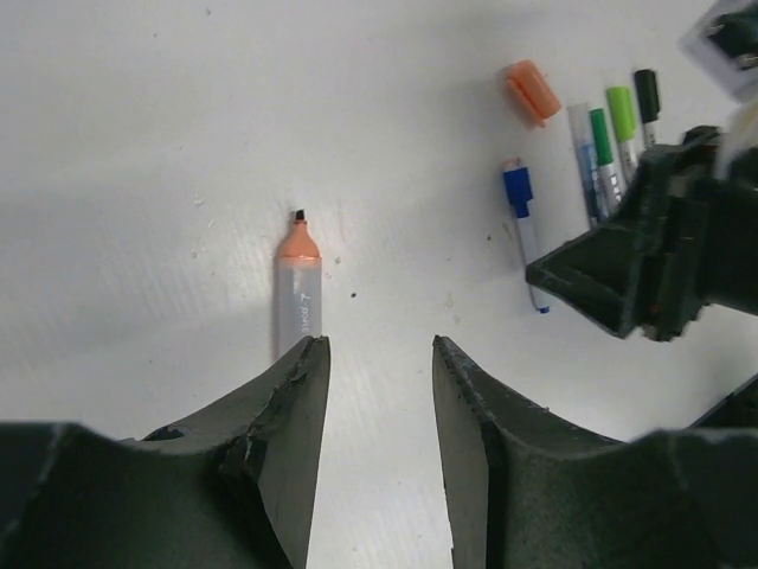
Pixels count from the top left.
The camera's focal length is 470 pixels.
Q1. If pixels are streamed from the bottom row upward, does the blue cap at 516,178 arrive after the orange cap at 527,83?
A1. No

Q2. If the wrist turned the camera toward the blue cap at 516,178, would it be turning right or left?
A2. Right

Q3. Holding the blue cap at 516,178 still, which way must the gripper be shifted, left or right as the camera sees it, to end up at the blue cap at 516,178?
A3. Right

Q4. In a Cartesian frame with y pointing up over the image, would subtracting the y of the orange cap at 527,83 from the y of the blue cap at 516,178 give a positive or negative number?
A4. Negative

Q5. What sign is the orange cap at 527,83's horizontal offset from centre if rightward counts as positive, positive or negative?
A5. Positive

